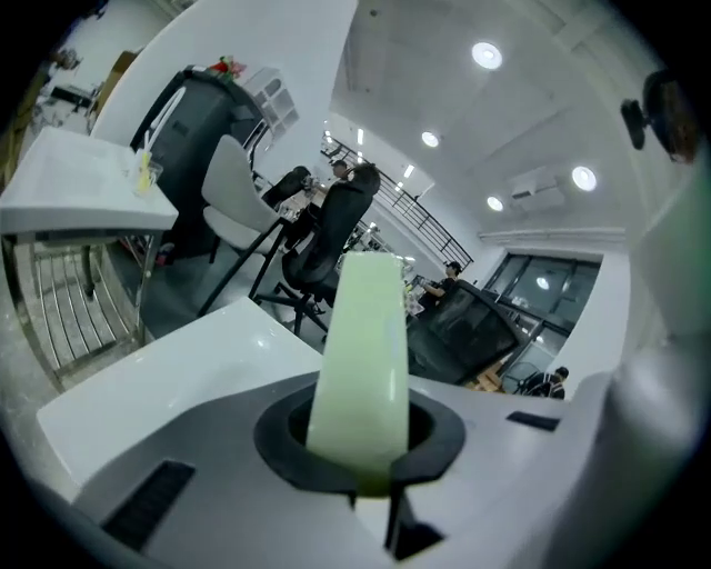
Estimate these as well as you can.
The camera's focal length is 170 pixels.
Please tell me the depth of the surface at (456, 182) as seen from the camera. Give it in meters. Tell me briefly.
Roughly 4.85 metres.

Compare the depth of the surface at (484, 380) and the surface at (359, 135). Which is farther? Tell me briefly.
the surface at (359, 135)

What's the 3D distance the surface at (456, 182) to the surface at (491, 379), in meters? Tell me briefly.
Just about 6.07 metres.

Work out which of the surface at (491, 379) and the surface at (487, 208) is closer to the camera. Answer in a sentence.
The surface at (491, 379) sits closer.

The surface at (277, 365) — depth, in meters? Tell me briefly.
Estimated at 0.29 metres.

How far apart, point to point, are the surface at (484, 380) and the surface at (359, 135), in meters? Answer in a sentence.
It's about 8.40 metres.

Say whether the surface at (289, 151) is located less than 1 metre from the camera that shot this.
nope

